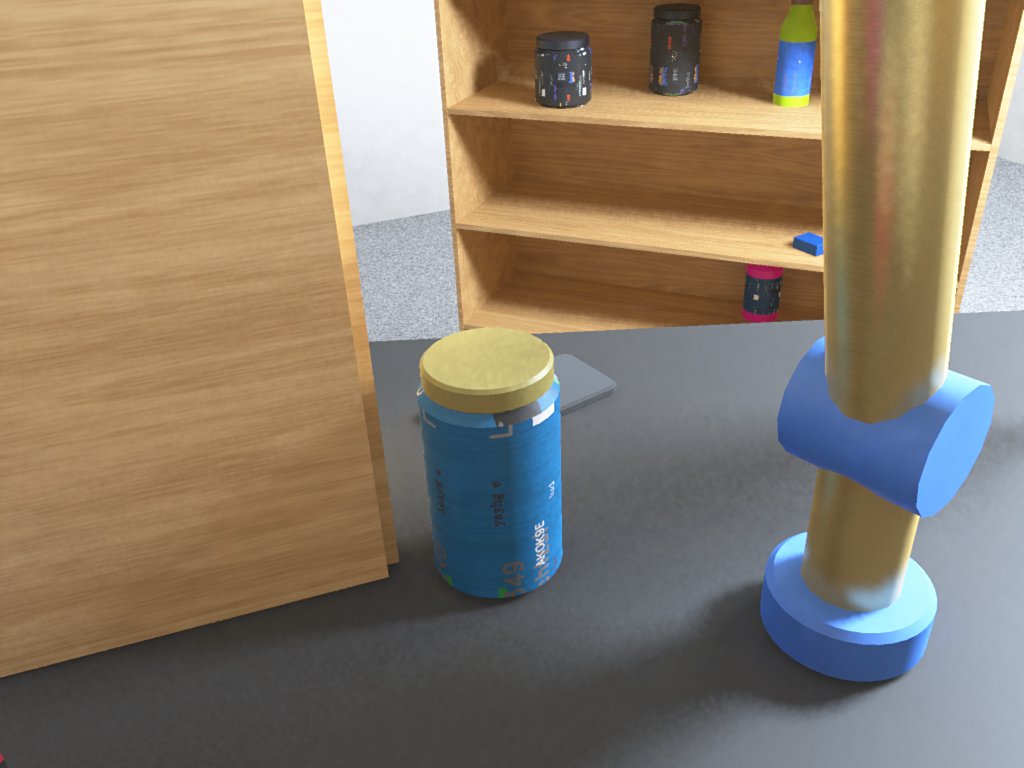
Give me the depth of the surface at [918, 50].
28.8 centimeters
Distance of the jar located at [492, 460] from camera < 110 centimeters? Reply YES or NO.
YES
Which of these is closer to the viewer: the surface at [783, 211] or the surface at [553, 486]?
the surface at [553, 486]
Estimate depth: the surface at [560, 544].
53.8 centimeters
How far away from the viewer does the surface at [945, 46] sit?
28.9 centimeters
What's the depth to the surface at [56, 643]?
49.0 centimeters
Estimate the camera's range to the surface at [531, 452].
47.6 centimeters
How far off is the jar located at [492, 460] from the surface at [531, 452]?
2.2 centimeters
